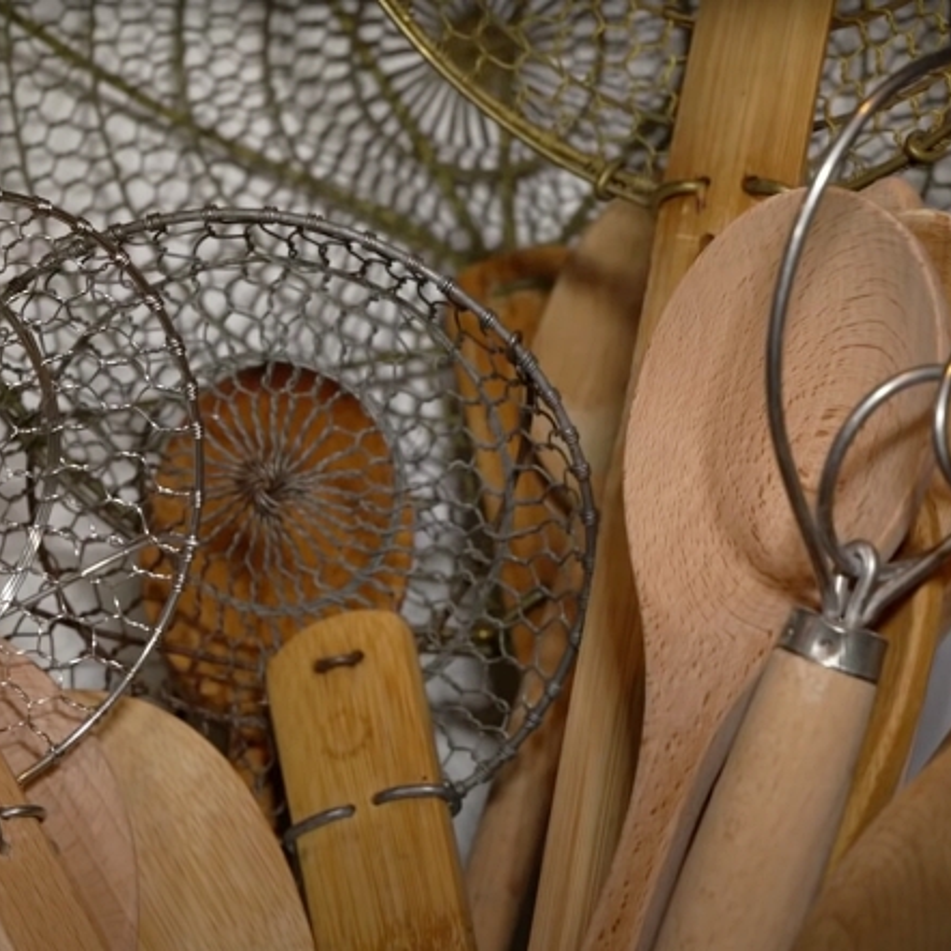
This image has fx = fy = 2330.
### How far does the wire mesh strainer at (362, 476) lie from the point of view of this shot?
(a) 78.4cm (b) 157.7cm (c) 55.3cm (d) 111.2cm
c

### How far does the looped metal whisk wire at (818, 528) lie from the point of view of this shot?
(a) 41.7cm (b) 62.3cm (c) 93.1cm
a

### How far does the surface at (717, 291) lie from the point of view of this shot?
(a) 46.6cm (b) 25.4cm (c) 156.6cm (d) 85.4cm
a

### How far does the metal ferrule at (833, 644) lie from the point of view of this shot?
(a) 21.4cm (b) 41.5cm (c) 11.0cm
b

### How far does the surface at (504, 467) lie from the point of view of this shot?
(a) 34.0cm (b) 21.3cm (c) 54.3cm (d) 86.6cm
c

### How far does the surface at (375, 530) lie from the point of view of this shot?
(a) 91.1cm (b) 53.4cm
b

